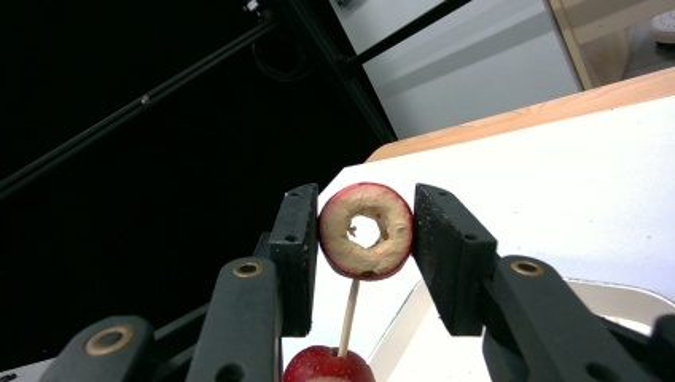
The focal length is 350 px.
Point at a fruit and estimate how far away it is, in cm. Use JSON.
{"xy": [366, 199], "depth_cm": 8.3}
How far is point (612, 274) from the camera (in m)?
0.194
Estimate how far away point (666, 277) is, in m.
0.177
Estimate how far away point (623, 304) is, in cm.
16.8
